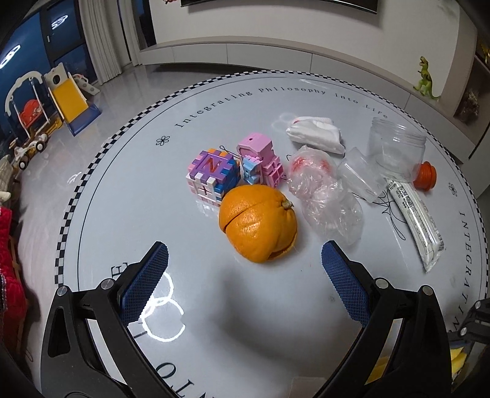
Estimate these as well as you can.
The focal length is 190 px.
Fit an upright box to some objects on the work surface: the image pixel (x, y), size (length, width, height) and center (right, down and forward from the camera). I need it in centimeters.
- orange fruit: [259, 222], [5.7, 5.1, 4.6], [1.1, 2.3, 15.1] cm
- crumpled clear plastic bag: [333, 212], [9.5, 5.3, 4.3], [7.2, 0.2, 16.5] cm

